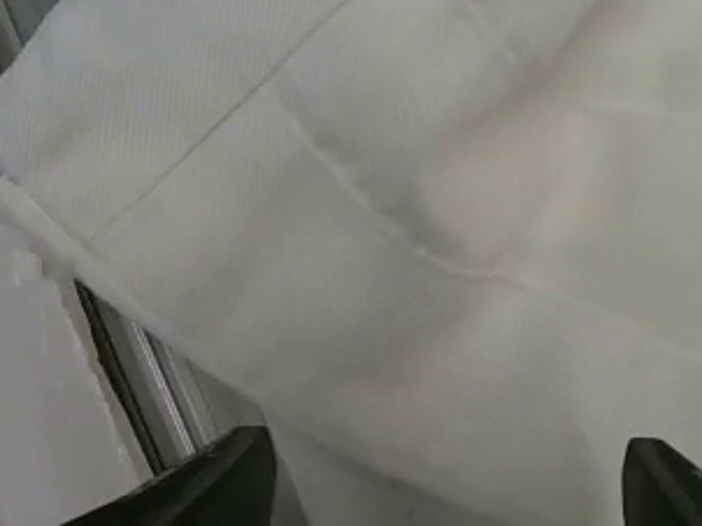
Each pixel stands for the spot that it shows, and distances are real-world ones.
**Question:** How much distance lies between point column 589, row 33 and point column 686, row 322, point to point?
**Answer:** About 6.8 centimetres.

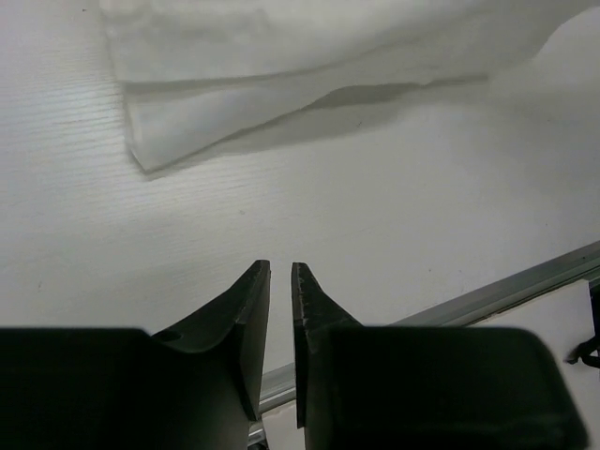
**Question:** How much distance lies between point column 547, row 67 and point column 148, row 310, point to point?
**Answer:** About 46.9 centimetres.

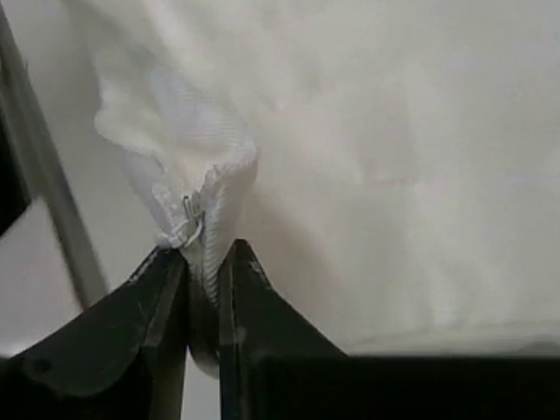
**Question:** How much distance lies between point column 557, row 277 and point column 502, row 147, point to point?
**Answer:** About 6.6 centimetres.

